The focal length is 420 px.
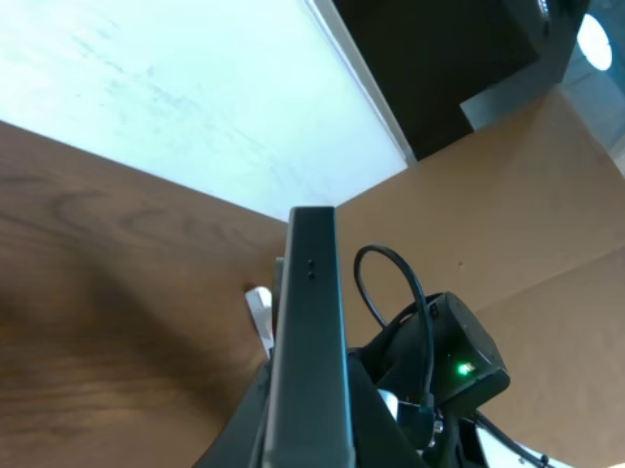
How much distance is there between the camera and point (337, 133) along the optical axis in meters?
0.806

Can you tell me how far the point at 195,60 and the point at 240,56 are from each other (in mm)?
56

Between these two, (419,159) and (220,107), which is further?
(419,159)

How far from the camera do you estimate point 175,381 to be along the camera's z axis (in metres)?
0.535

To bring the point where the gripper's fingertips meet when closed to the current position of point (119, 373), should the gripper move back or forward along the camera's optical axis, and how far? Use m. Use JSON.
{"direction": "forward", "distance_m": 0.371}

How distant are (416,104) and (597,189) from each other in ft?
1.504

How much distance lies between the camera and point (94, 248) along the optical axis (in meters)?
0.519

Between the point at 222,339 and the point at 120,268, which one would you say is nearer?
the point at 120,268

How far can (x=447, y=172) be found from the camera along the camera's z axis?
107.2cm

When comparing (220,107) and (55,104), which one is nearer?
(55,104)

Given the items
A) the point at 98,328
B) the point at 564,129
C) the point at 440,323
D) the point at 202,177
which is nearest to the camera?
the point at 440,323

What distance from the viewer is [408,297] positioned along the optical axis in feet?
3.473

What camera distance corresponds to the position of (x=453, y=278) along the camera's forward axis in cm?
102.7

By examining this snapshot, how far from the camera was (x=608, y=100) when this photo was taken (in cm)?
283.2

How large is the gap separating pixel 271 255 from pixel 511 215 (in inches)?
22.70

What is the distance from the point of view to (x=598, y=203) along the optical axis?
923mm

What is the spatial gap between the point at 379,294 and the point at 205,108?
0.671 m

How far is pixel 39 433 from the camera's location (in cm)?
36.6

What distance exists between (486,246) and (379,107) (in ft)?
1.496

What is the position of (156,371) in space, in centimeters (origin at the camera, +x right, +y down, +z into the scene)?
(-18.8, 16.6, 51.5)

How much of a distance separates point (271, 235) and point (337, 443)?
0.982 m

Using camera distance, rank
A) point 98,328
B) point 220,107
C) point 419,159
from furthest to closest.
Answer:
point 419,159 > point 220,107 > point 98,328

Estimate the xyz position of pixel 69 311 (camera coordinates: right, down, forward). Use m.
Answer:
(-0.255, 0.081, 0.448)

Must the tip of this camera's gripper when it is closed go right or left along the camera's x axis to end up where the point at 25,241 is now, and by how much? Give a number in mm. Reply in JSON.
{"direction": "left", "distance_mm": 298}

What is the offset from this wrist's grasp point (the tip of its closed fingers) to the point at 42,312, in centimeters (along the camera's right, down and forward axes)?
(-26.7, 4.4, 32.5)

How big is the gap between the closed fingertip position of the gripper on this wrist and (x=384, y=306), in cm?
100.4

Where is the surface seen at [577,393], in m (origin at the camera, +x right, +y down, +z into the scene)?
(0.572, 0.345, 0.889)
